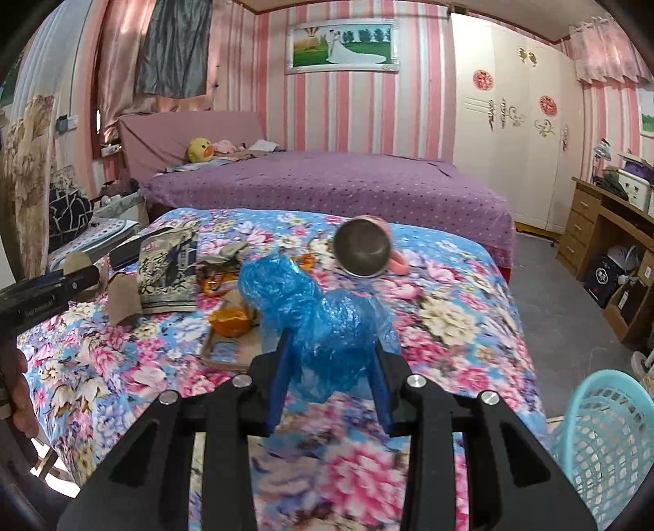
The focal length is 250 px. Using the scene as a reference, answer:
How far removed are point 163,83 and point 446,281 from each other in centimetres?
216.9

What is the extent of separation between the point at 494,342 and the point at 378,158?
194.9 centimetres

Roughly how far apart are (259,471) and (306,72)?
329.6 centimetres

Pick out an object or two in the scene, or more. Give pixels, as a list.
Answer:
- brown paper (78, 259)
- turquoise basket (605, 441)

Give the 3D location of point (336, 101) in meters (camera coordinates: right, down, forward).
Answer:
(0.100, -1.922, 2.444)

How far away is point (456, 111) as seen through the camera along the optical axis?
1688 mm

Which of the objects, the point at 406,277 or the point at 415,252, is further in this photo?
the point at 415,252

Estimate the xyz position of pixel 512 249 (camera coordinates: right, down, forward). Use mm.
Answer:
(756, -78, 827)

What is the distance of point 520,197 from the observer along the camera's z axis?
1847 millimetres

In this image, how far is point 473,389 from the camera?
0.551ft

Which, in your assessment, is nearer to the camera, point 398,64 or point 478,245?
point 478,245

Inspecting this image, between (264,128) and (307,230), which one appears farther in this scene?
(264,128)

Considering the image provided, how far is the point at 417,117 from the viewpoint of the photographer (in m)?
2.306

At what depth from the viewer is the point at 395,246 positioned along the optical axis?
387 millimetres

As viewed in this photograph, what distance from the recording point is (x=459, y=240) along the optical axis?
0.403 metres

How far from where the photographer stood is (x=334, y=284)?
1.017 feet

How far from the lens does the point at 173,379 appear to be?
0.582 feet

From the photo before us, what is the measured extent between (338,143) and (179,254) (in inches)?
111.80
